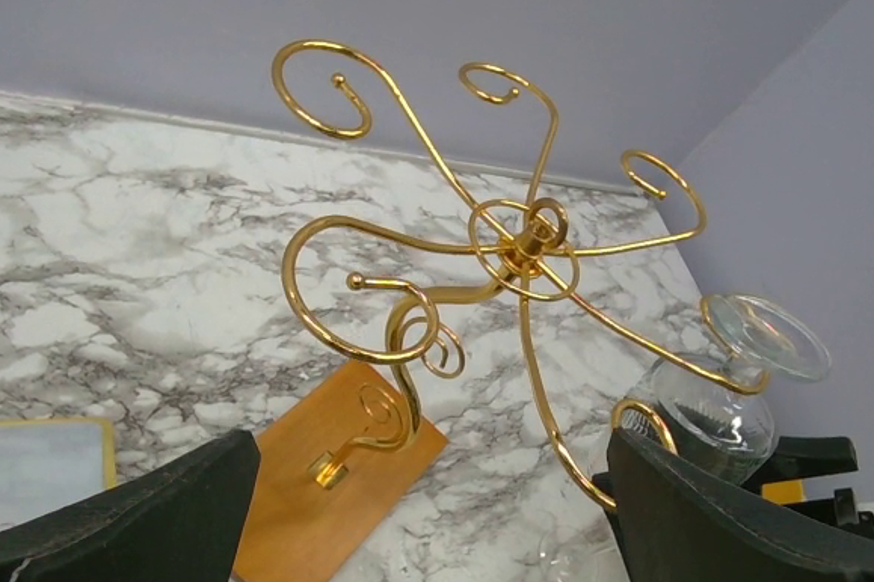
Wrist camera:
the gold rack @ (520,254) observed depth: 26.3 centimetres
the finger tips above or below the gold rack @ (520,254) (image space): below
